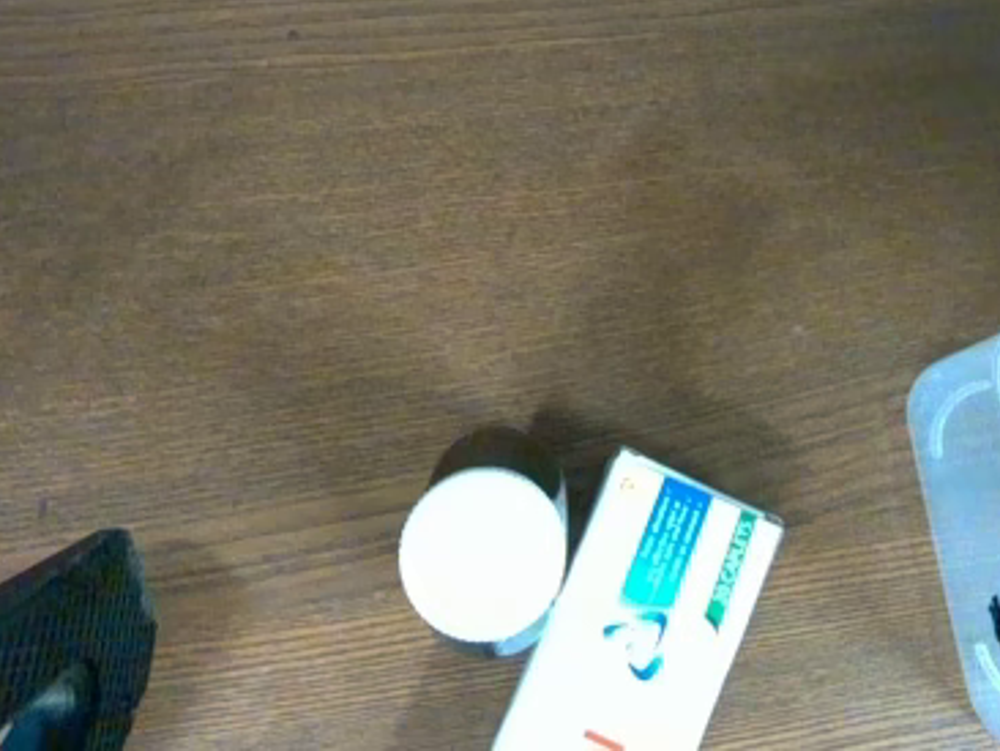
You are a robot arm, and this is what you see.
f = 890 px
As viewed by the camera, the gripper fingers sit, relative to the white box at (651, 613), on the left.
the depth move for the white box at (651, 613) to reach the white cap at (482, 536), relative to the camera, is closer
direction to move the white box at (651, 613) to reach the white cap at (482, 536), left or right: left
